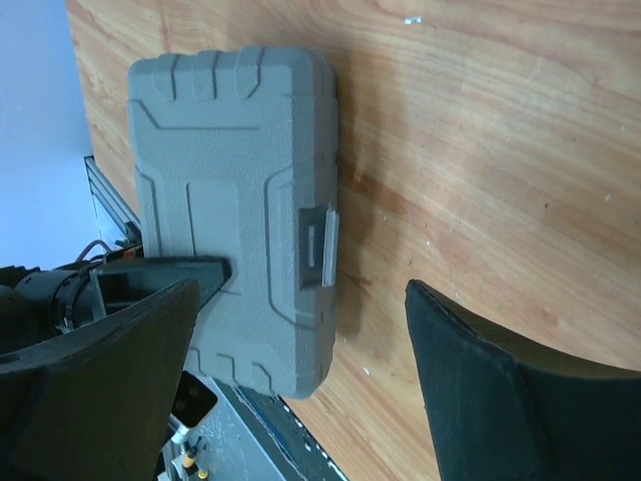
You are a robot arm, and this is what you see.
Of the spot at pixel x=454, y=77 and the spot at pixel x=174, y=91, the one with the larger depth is the spot at pixel x=174, y=91.
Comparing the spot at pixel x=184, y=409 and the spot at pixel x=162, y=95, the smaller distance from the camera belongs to the spot at pixel x=162, y=95.
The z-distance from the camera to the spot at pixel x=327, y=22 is 21 cm.
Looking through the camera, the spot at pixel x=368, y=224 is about 23 cm away.
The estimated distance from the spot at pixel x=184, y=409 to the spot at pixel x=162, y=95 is 23 cm.
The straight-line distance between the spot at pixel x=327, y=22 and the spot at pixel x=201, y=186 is 11 cm.
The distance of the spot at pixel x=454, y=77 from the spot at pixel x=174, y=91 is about 14 cm.
